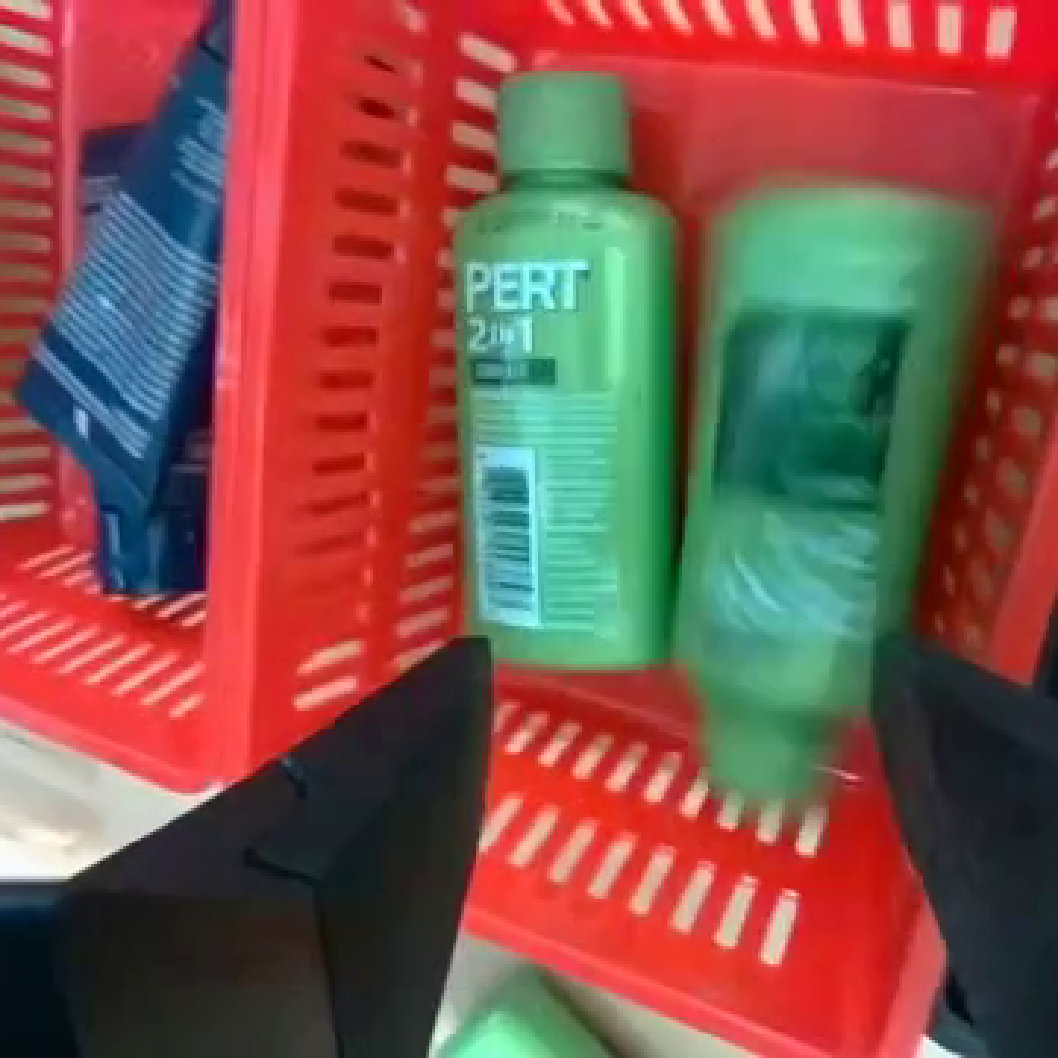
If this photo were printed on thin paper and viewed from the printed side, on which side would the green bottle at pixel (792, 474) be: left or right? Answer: right
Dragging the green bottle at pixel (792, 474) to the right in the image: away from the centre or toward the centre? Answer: away from the centre
